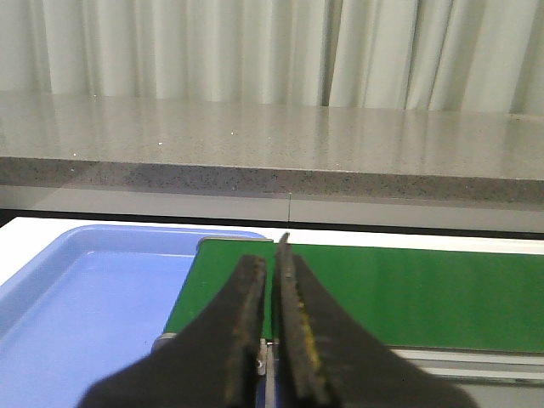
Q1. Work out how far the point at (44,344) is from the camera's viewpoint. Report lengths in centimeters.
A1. 38 centimeters

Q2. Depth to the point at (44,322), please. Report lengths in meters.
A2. 0.41 meters

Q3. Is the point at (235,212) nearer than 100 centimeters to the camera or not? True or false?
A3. true

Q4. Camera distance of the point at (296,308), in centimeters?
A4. 9 centimeters

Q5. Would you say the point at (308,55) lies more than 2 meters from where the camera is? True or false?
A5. false

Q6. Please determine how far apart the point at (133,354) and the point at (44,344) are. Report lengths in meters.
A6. 0.08 meters

